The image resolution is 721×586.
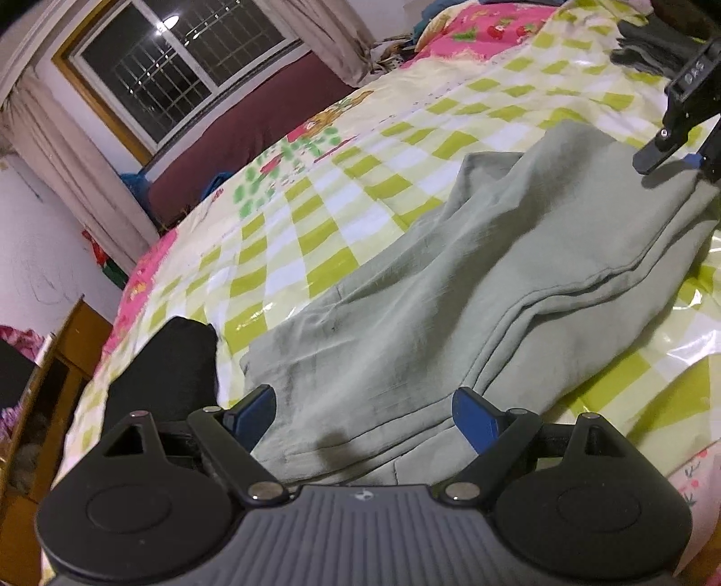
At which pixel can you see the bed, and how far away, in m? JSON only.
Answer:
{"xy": [315, 235], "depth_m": 0.424}

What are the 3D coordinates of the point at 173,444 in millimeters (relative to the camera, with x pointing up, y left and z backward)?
(-38, 55, -81)

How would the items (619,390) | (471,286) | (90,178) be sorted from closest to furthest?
(619,390), (471,286), (90,178)

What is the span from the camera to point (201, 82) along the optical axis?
1.802 m

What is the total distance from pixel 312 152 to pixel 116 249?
2.020 metres

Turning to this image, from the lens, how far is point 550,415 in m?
0.138

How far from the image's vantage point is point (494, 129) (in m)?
0.371

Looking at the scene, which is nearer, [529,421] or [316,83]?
[529,421]

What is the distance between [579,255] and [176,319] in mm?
427

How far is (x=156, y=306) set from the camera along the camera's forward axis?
565 mm

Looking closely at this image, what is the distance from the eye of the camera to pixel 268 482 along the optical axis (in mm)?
62

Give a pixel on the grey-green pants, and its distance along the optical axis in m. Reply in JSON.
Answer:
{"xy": [450, 288], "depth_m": 0.179}

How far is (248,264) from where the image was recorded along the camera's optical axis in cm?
47.8

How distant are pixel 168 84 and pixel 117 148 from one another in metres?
0.603

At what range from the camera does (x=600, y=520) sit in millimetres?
41

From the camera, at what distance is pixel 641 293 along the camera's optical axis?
0.136 m

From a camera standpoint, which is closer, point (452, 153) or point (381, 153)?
point (452, 153)

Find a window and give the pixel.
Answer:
(180,72)

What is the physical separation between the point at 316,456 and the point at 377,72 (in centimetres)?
224.1

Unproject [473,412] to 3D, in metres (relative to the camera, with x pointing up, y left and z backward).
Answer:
(-0.036, -0.040, -0.113)
